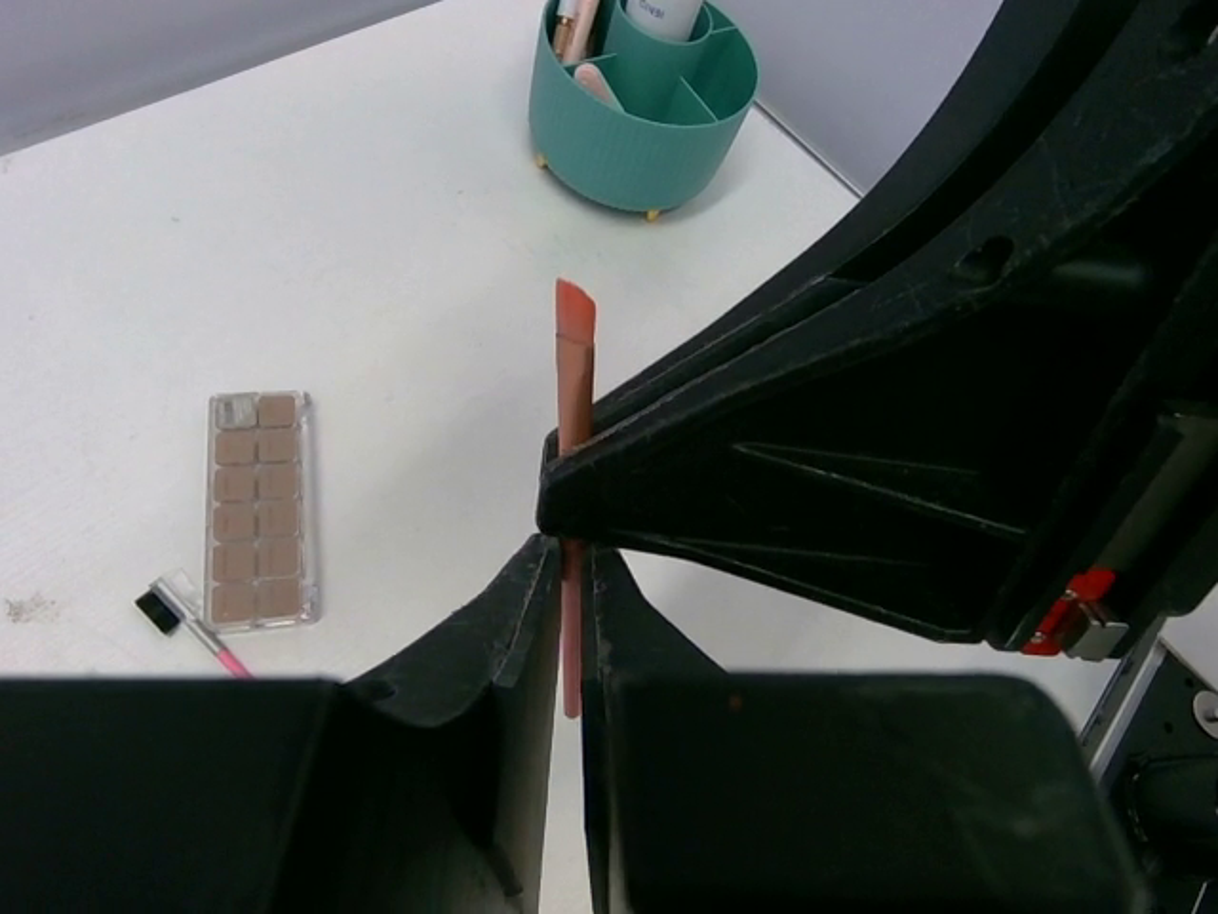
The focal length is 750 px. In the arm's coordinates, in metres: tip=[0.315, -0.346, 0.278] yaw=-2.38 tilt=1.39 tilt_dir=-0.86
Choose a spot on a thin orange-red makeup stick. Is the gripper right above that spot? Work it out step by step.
Thin orange-red makeup stick: pixel (571, 381)
Going straight down, the gripper lands at: (574, 553)
Gap right in the image ≈ -0.009 m
Gap up in the image ≈ 0.015 m
Image right, in the arm's axes = (cos(yaw), sin(yaw)) = (cos(-2.38), sin(-2.38)) = (-0.724, -0.690)
Image up, in the arm's axes = (-sin(yaw), cos(yaw)) = (0.690, -0.724)
Move = gap right · image right + gap up · image up = -0.009 · (-0.724, -0.690) + 0.015 · (0.690, -0.724) = (0.017, -0.005) m
Target = tip + move = (0.315, -0.346) + (0.017, -0.005) = (0.332, -0.351) m
Length of the move = √(0.017² + (-0.005)²) = 0.018 m
Lined up (within 0.02 m)? 0.018 < 0.02, so yes
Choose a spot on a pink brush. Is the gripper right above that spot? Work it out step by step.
Pink brush: pixel (191, 631)
Going straight down, the gripper lands at: (574, 553)
Gap right in the image ≈ -0.135 m
Gap up in the image ≈ 0.045 m, after correcting for the viewing angle (in raw pixels, the point is below the landing spot)
Image right, in the arm's axes = (cos(yaw), sin(yaw)) = (cos(-2.38), sin(-2.38)) = (-0.724, -0.690)
Image up, in the arm's axes = (-sin(yaw), cos(yaw)) = (0.690, -0.724)
Move = gap right · image right + gap up · image up = -0.135 · (-0.724, -0.690) + 0.045 · (0.690, -0.724) = (0.129, 0.061) m
Target = tip + move = (0.315, -0.346) + (0.129, 0.061) = (0.444, -0.285) m
Length of the move = √(0.129² + 0.061²) = 0.143 m
Lined up (within 0.02 m)? 0.143 ≥ 0.02, so no
